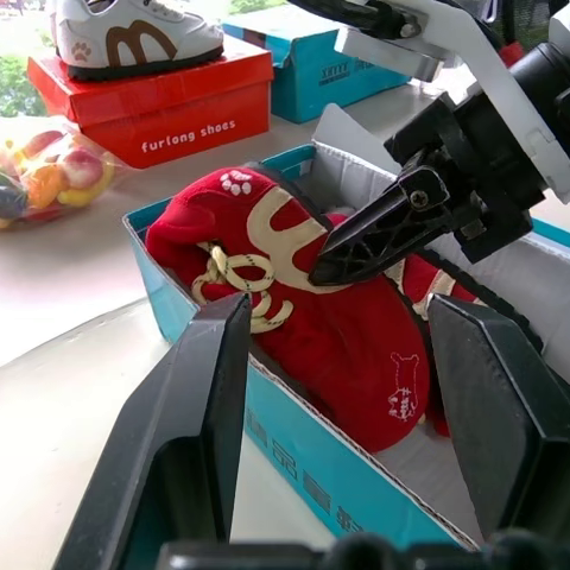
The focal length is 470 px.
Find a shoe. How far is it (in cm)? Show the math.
Position in the image: (118, 38)
Endpoints: (56, 40), (222, 40)
Span in pixels = 222 − 56 = 166 px
True span ≈ 14.0 cm
Distance = focal length × true span ÷ span in pixels = 470 × 14.0 ÷ 166 = 39.6 cm
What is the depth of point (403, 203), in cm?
18.0
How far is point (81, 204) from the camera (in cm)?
34.6
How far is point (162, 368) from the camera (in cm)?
7.2
